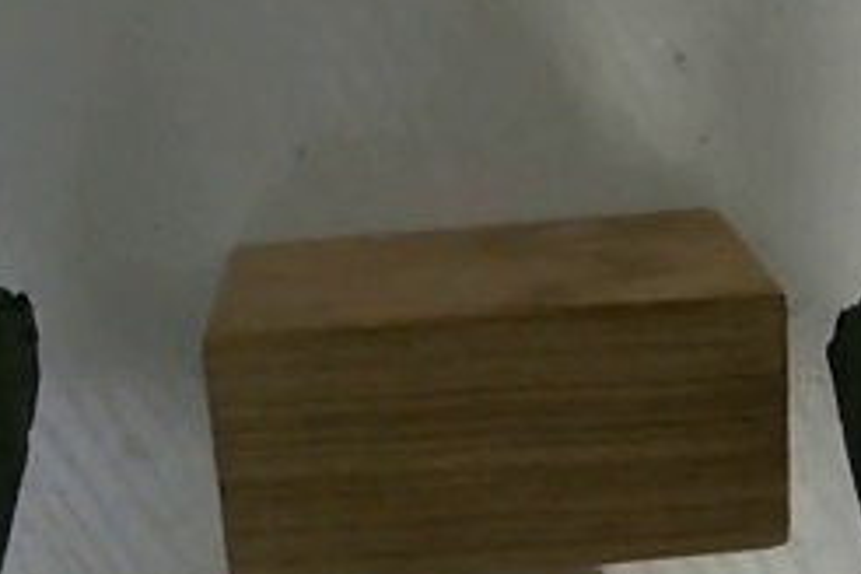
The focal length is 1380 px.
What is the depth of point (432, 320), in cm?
13.5
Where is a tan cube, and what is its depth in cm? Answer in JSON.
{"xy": [540, 393], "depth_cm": 13.7}
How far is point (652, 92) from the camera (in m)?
0.161
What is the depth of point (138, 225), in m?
0.162
